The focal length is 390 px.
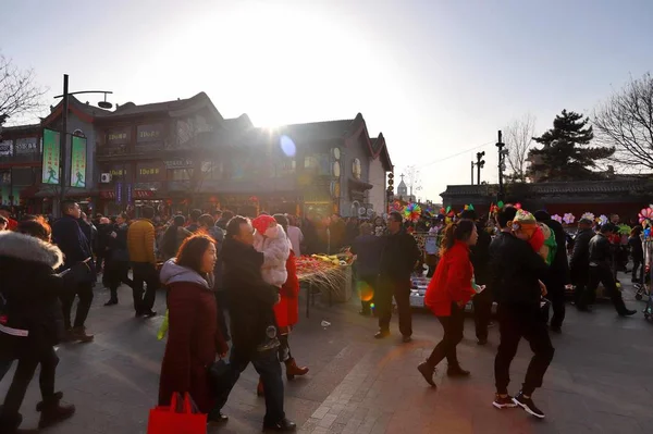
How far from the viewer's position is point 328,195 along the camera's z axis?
2434 cm

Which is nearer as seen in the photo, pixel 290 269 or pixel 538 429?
pixel 538 429

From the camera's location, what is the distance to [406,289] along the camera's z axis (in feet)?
19.6

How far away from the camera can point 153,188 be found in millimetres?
29750

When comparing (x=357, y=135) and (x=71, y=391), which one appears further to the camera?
(x=357, y=135)

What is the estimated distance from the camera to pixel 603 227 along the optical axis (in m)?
8.06

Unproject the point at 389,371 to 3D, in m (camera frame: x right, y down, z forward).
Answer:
(0.78, 1.92, 4.84)

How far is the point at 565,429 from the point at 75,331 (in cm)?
648

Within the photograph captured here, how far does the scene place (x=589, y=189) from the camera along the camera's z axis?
3133 cm

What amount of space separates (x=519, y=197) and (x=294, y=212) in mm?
18029

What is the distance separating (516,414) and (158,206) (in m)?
29.3

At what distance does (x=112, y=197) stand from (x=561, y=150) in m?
39.8

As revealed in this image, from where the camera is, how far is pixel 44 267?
11.2ft

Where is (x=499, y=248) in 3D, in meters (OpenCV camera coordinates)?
(1.77, 0.32, 3.99)

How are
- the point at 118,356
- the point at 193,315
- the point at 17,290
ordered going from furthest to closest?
1. the point at 118,356
2. the point at 17,290
3. the point at 193,315

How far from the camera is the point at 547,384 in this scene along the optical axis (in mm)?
4453

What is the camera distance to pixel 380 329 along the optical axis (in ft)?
20.7

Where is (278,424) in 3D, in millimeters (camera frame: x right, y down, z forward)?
(-428, 1838, 3436)

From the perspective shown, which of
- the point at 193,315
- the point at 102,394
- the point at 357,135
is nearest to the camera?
the point at 193,315

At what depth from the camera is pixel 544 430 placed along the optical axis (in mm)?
3467

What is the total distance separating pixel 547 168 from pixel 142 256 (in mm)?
39224

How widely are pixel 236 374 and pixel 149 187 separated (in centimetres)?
2986

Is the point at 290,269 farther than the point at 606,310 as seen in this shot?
No
